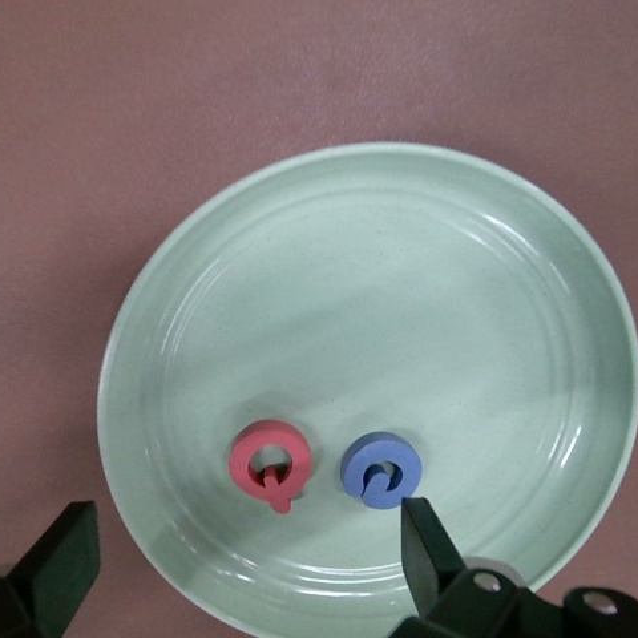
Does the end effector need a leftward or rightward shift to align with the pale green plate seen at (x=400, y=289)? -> right
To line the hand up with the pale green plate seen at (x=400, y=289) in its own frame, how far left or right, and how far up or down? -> right 5.6cm, up 6.8cm
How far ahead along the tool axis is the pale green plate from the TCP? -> ~4.2cm
